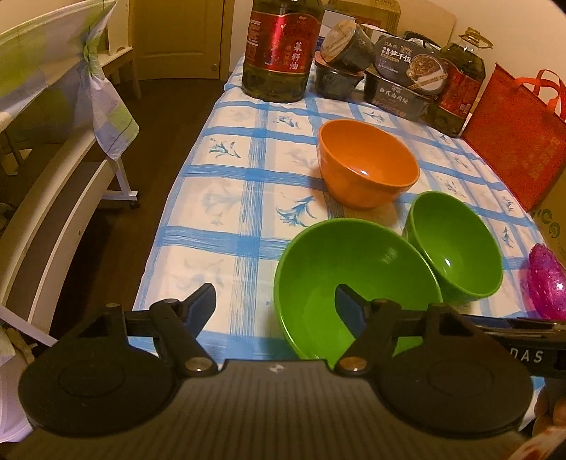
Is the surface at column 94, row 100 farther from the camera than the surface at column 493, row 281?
yes
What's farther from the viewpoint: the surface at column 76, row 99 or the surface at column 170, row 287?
the surface at column 76, row 99
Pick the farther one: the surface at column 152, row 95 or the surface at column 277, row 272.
the surface at column 152, row 95
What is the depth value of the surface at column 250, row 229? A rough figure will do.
~312 millimeters
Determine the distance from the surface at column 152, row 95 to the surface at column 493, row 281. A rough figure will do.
~1956 millimeters
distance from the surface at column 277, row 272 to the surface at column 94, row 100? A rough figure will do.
~715 millimeters
